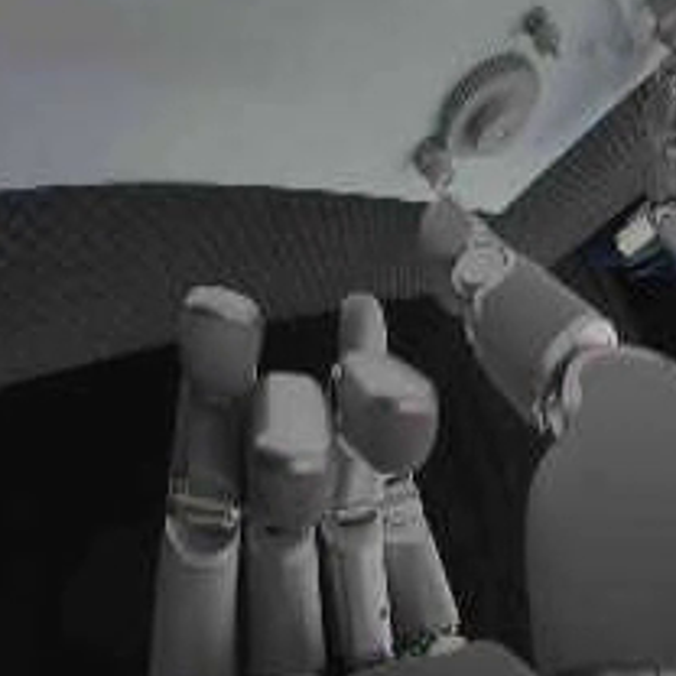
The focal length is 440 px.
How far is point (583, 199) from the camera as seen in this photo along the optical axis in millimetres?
446

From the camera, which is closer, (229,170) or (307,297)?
(229,170)

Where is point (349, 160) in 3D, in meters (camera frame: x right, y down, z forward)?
(0.004, -0.072, 0.219)

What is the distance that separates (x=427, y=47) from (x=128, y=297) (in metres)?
0.177

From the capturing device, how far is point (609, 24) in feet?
0.629

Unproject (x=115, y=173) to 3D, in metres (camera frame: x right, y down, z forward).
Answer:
(-0.088, -0.050, 0.159)

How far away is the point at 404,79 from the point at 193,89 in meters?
0.093

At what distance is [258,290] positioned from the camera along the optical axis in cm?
28.8

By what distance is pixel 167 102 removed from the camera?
14.7 centimetres

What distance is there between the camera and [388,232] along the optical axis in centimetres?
30.9

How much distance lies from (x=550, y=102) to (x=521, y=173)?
7.7cm

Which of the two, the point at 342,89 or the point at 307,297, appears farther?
the point at 307,297

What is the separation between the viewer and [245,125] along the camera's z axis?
172 millimetres

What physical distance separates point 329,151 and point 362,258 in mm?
122

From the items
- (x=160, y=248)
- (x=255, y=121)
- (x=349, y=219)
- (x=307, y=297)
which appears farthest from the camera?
(x=307, y=297)

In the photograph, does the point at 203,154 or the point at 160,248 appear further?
the point at 160,248

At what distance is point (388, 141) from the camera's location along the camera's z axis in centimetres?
21.8

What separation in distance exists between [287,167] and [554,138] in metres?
0.212

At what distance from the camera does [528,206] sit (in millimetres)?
393

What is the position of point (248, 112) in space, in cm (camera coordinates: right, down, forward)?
(-3.8, -7.1, 16.8)

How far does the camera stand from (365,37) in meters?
0.158

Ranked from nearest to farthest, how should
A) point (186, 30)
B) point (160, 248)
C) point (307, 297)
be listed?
point (186, 30)
point (160, 248)
point (307, 297)

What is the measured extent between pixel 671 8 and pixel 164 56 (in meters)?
0.233
